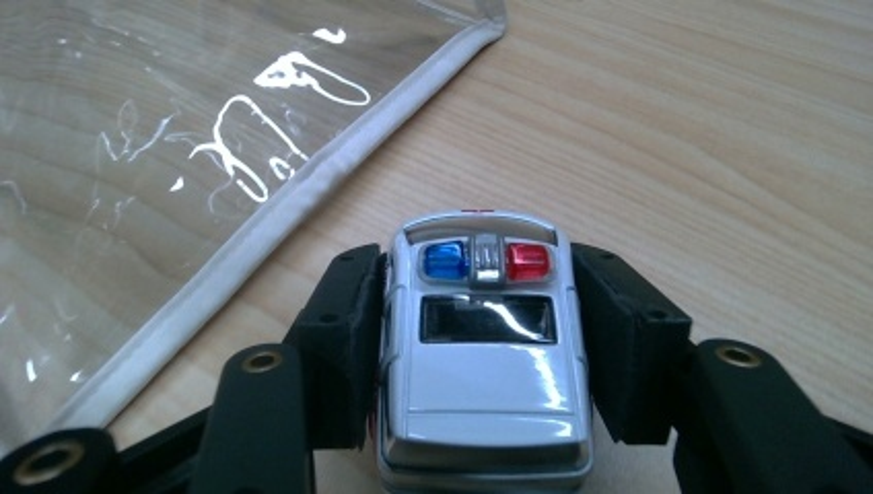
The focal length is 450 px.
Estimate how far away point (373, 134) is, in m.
0.146
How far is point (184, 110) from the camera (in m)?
0.159
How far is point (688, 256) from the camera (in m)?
0.126
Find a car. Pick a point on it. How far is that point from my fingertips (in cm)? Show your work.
Where the fingertips would meet: pixel (471, 272), depth ~ 11.2 cm
Car: pixel (482, 414), depth ~ 6.6 cm
Forward = object depth - fingertip depth = 6.6 - 11.2 = -4.6 cm
Right of the fingertips ~ -0.2 cm
Down from the fingertips ~ 1.8 cm
Straight-line distance = sqrt(forward**2 + right**2 + down**2) = sqrt((-4.6)**2 + (-0.2)**2 + 1.8**2) = 4.9 cm
